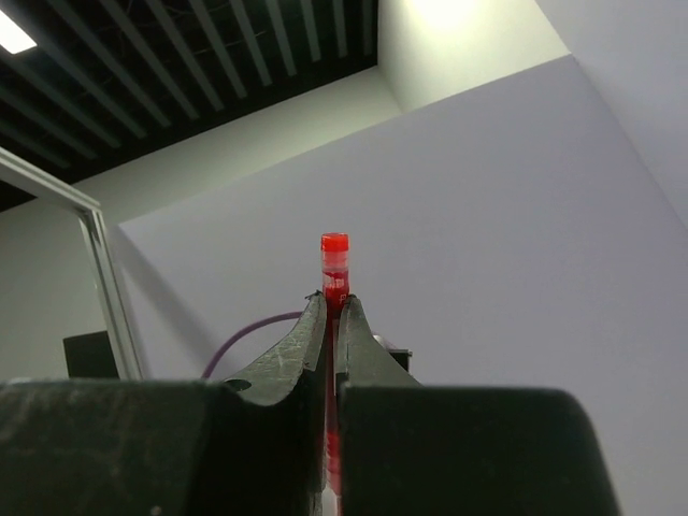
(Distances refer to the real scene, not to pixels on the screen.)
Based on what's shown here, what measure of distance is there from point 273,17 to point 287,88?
0.499 meters

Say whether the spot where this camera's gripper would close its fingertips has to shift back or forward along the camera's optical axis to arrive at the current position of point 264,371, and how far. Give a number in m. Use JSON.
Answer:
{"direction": "back", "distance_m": 0.066}

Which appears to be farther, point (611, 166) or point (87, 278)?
point (87, 278)

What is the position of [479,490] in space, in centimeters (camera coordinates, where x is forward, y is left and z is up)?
(2.9, -0.9, -1.6)

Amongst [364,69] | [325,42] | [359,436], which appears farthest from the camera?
[364,69]

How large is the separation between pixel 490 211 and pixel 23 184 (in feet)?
2.450

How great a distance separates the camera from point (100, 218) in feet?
2.457

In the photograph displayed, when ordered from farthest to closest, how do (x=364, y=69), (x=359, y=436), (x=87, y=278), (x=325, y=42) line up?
1. (x=364, y=69)
2. (x=325, y=42)
3. (x=87, y=278)
4. (x=359, y=436)

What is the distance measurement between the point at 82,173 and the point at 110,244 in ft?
7.043

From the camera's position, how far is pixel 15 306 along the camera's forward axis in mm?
2092

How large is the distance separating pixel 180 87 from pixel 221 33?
1.368ft

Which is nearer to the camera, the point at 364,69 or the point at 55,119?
the point at 55,119

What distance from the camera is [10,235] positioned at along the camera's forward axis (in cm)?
218.1

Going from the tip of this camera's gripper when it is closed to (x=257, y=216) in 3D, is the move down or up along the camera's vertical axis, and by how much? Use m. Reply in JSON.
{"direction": "up", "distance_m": 0.090}

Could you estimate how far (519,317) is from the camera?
0.730 m

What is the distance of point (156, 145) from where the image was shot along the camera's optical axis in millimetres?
2542

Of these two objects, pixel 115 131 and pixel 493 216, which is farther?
pixel 115 131

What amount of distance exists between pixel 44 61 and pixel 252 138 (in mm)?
1036

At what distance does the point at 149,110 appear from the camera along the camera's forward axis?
236.6cm

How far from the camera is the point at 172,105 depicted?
245.6 cm

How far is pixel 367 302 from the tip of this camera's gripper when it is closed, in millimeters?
596

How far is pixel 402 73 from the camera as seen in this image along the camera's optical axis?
217.5cm

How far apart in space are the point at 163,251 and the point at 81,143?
83.26 inches

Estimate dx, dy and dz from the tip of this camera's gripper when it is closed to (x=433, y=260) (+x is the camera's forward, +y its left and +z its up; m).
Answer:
(0.606, -0.149, 0.009)

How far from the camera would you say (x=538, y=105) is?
0.820 metres

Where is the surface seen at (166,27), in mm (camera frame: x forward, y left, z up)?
(1925, 864, 1050)

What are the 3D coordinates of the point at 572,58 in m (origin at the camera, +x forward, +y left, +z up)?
(0.845, -0.443, 0.398)
